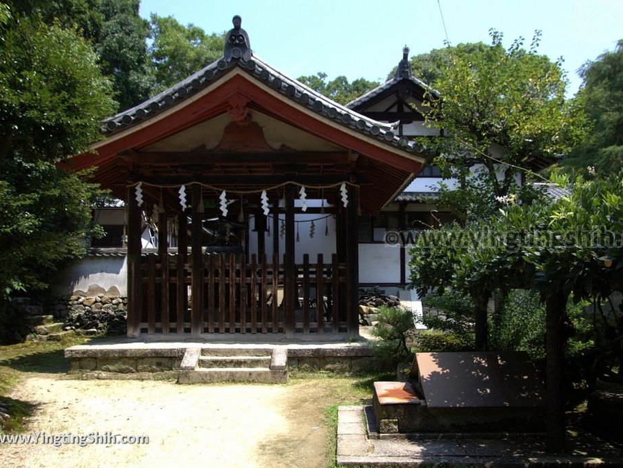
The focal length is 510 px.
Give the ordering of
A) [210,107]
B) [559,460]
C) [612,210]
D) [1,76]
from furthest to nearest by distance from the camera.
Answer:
1. [210,107]
2. [1,76]
3. [559,460]
4. [612,210]

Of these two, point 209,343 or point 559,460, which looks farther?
point 209,343

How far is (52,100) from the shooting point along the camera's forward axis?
5.94m

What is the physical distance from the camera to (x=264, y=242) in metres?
17.3

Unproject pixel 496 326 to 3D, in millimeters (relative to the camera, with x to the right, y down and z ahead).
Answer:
(2955, 1469, 8123)

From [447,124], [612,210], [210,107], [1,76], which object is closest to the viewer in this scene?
[612,210]

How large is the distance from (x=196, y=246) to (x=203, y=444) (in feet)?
15.3

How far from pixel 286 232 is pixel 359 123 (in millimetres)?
2507

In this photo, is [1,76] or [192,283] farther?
[192,283]

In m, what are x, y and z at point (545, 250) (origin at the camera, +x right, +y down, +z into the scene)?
(1.91, 0.14, 4.13)

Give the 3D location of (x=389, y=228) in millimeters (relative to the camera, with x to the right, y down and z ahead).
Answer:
(2772, -183, 18248)

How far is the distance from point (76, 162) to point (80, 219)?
8.37ft

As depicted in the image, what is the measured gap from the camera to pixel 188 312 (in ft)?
36.8

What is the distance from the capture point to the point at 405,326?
8.43m

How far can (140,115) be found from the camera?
29.2ft

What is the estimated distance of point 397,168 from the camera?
30.2 ft

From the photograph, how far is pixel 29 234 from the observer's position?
232 inches

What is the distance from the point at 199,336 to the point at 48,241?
412 cm

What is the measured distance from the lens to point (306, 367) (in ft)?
29.1

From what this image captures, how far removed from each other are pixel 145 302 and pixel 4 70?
5269 millimetres

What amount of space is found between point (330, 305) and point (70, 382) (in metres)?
5.16

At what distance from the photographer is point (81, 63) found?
6.34m

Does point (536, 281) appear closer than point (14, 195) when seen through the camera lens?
Yes
